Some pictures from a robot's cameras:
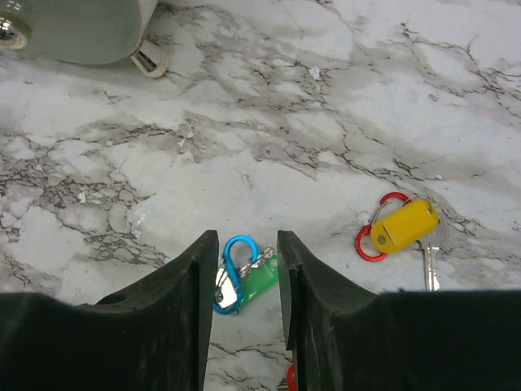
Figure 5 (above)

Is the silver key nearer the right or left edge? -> Right.
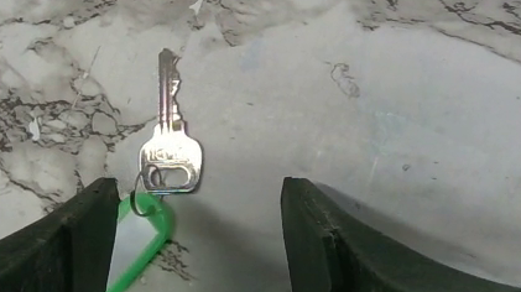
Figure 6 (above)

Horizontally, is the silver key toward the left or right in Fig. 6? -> Left.
